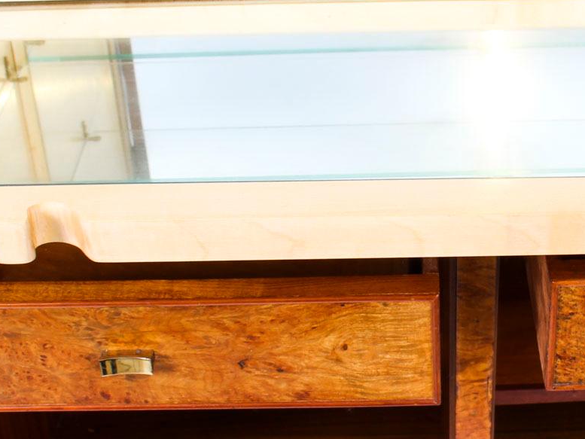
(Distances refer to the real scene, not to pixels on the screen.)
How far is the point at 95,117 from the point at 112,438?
0.54 m

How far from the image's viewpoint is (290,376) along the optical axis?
68 cm

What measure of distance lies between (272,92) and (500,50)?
15 centimetres

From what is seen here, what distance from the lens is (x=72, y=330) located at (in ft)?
2.20

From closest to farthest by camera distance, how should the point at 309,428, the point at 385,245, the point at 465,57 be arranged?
the point at 385,245
the point at 465,57
the point at 309,428

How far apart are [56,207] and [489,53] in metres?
0.31

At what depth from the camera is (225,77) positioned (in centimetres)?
78

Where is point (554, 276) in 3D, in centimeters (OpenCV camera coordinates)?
(14, 3, 62)

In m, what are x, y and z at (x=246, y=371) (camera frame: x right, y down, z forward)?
(-0.03, 0.09, 0.68)

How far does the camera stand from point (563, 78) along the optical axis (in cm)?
74

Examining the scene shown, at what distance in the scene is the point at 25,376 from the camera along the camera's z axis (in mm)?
690

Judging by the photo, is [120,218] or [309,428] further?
[309,428]

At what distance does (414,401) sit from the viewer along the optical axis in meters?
0.69

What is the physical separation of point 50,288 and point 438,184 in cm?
23

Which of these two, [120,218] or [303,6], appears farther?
[303,6]

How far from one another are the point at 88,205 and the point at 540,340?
0.27 metres

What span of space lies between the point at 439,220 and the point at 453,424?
0.82 ft

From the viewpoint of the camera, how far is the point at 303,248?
60cm

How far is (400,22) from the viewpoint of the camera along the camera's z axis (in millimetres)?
782

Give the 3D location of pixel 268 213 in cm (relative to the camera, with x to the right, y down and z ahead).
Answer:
(-1, 0, 60)

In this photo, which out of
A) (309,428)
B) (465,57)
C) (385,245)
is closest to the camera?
(385,245)

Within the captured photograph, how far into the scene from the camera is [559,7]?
77 cm

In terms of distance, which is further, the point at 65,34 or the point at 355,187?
the point at 65,34
